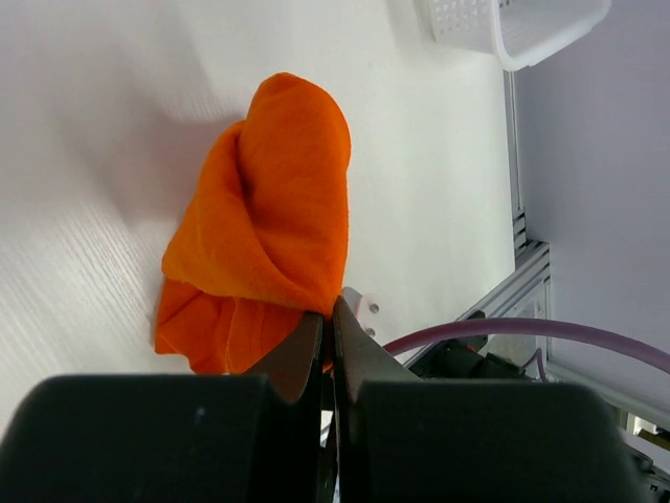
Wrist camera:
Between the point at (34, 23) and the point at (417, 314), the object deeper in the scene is the point at (417, 314).
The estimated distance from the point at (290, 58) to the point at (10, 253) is 276 mm.
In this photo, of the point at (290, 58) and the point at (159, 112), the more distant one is the point at (290, 58).
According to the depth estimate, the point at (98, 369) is 341 mm from the camera.
